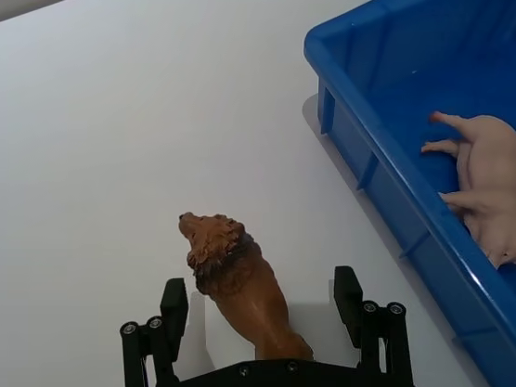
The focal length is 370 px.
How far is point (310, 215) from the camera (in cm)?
22.5
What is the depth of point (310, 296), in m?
0.202
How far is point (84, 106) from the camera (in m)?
0.280
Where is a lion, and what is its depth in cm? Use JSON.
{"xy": [242, 283], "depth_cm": 15.2}
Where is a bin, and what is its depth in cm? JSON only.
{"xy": [395, 213], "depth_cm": 19.3}
